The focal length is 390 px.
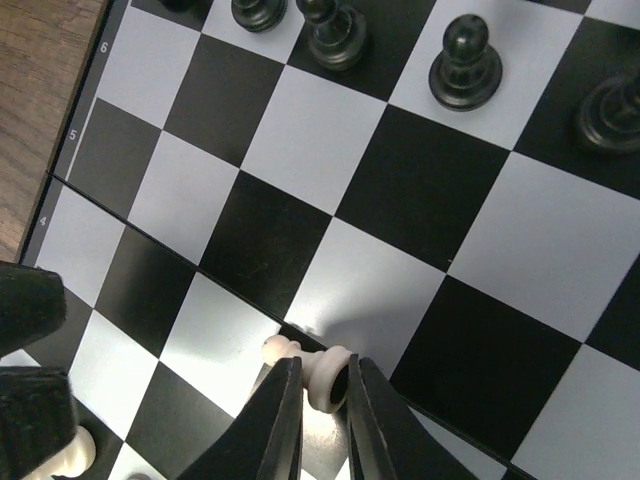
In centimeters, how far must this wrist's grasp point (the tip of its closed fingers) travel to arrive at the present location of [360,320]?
1.7

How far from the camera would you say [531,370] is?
0.284ft

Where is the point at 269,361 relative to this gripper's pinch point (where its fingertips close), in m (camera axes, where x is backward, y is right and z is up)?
(-0.005, -0.014, 0.003)

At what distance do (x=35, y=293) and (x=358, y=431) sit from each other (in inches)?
3.45

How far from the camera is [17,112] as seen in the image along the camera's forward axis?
0.558ft

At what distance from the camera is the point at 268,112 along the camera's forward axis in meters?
0.109

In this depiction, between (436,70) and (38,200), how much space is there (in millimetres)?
141

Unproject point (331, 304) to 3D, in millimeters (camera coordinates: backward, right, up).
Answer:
(-102, 4, -17)

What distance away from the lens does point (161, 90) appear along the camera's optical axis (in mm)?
122

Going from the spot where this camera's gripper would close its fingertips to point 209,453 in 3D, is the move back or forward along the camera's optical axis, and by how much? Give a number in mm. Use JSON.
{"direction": "back", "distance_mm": 41}

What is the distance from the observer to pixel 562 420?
0.277 feet

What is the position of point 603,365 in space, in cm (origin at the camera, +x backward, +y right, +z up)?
(-8.2, 6.1, -2.7)

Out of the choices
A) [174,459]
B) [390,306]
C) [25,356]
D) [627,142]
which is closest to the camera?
[627,142]

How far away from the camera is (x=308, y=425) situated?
104mm

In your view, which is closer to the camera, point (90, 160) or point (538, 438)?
point (538, 438)

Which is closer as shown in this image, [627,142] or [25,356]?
[627,142]

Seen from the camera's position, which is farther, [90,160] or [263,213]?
[90,160]

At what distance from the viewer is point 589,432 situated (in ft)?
0.271

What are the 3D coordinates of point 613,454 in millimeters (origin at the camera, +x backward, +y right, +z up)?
(-81, 62, -45)

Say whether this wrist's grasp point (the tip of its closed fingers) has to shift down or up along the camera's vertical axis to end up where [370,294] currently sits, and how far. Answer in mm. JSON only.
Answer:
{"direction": "up", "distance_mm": 21}

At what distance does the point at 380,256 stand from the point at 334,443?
0.051 meters

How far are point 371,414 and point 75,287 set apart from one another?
11.7cm

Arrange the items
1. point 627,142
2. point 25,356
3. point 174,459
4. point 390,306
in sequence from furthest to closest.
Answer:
point 25,356, point 174,459, point 390,306, point 627,142

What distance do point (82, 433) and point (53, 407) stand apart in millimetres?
76

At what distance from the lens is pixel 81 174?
0.134 meters

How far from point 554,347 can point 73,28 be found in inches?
7.97

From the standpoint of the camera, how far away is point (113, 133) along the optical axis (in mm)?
129
